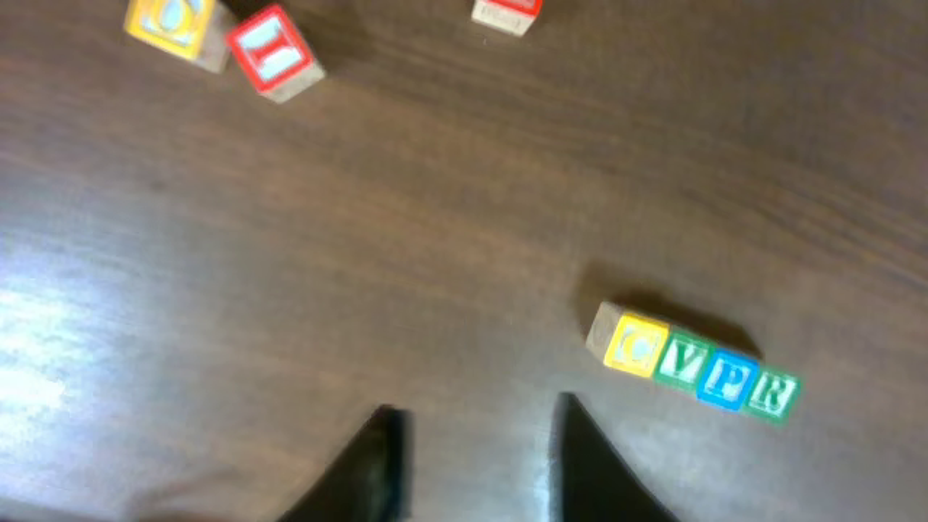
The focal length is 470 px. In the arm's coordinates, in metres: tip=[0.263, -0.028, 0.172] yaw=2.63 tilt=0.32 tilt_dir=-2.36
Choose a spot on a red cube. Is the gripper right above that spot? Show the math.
Red cube: pixel (277, 51)
Going straight down, the gripper lands at: (436, 273)
Offset right in the image ~ -0.074 m
Offset up in the image ~ 0.110 m
Image right, in the arm's axes = (cos(yaw), sin(yaw)) = (cos(2.63), sin(2.63)) = (-0.872, 0.490)
Image up, in the arm's axes = (-sin(yaw), cos(yaw)) = (-0.490, -0.872)
Move = offset right * image right + offset up * image up = -0.074 * (-0.872, 0.490) + 0.110 * (-0.490, -0.872) = (0.011, -0.132) m
Goal = tip + move = (0.263, -0.028) + (0.011, -0.132) = (0.274, -0.160) m
Distance to move = sqrt(0.011**2 + (-0.132)**2) = 0.132 m
Lined up (within 0.02 m)? 0.132 >= 0.02, so no
